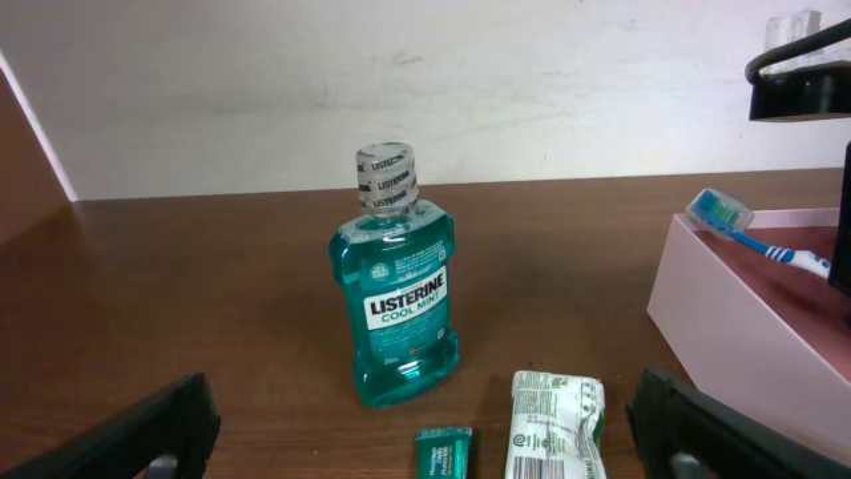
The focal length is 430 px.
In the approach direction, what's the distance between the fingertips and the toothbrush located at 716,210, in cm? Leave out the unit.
20.9
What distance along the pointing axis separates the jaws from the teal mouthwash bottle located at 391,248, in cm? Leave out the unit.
14.1
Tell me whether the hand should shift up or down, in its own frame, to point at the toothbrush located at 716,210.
down
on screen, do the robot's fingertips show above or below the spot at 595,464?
above
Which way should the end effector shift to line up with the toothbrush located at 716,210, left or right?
right
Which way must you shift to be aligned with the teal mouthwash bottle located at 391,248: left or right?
left
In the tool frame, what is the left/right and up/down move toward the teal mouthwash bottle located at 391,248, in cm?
left by 1.9 / down by 3.6
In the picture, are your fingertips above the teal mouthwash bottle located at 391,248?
no
